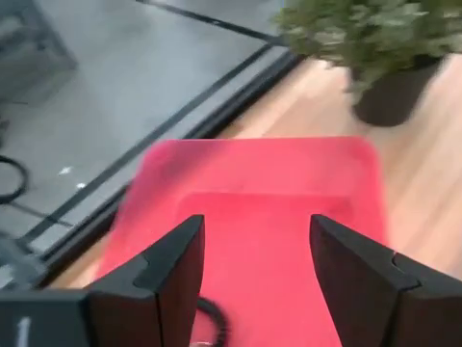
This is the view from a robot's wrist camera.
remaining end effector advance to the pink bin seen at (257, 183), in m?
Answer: 0.186 m
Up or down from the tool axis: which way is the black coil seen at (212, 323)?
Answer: down
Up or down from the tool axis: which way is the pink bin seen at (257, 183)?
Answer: down
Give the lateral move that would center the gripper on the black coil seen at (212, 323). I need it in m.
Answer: left: 0.025 m
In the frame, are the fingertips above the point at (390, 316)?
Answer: yes
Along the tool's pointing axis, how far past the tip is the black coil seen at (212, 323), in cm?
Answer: 9.0 cm
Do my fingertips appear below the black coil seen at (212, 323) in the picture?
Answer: no
